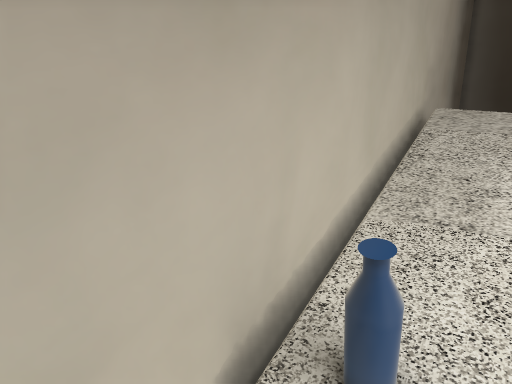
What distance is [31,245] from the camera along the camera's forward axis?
28.8cm

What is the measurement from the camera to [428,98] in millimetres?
1597

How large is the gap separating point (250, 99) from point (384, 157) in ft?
2.391

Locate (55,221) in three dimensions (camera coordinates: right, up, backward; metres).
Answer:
(-0.142, -0.021, -0.301)

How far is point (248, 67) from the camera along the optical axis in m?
0.485

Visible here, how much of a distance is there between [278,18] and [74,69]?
307 mm

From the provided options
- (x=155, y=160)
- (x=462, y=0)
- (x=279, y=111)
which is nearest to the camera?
(x=155, y=160)

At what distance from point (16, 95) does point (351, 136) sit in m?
0.689

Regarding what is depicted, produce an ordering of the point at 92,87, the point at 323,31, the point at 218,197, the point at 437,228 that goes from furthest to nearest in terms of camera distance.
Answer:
the point at 437,228
the point at 323,31
the point at 218,197
the point at 92,87

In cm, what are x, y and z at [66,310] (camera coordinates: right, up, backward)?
(-14.4, -9.0, -32.2)

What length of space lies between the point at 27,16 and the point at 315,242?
1.997 ft

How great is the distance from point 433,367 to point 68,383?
0.435 meters

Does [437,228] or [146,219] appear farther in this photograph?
[437,228]

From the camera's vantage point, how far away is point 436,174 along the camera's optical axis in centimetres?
103.4

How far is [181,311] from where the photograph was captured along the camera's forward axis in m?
0.451

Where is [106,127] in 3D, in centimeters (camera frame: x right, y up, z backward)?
(-11.5, 5.0, -32.6)

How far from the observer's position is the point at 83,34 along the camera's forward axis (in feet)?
0.969

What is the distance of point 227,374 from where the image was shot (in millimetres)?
565

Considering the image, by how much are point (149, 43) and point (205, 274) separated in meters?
0.253

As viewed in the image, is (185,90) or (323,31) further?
(323,31)

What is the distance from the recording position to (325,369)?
553 mm

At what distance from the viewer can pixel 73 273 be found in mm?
322

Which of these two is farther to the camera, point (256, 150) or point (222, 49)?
point (256, 150)
